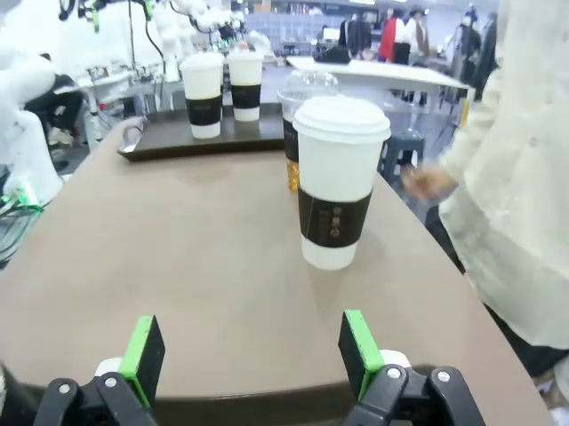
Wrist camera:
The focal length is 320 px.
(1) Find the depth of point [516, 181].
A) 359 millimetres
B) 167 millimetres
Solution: A
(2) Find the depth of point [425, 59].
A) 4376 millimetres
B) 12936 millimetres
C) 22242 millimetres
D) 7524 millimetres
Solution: A
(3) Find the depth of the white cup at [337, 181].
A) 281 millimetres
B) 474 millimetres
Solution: A
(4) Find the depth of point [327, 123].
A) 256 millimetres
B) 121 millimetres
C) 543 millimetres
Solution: A
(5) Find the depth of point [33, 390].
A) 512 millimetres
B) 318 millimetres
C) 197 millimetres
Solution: C
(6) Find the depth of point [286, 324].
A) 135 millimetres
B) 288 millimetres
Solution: B
